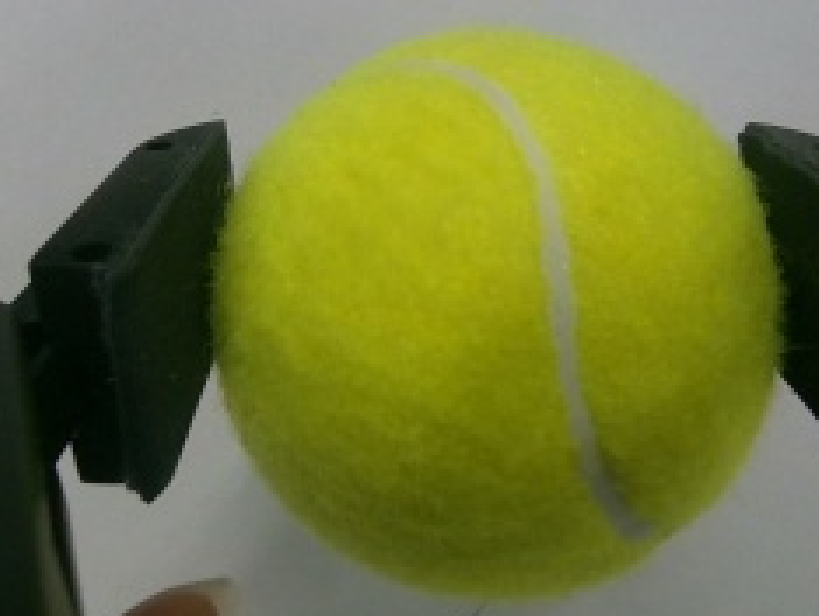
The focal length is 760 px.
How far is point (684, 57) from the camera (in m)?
0.197
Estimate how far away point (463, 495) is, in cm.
7.8
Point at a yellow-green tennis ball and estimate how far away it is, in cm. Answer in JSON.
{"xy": [498, 302], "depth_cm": 7.6}
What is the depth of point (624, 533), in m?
0.082
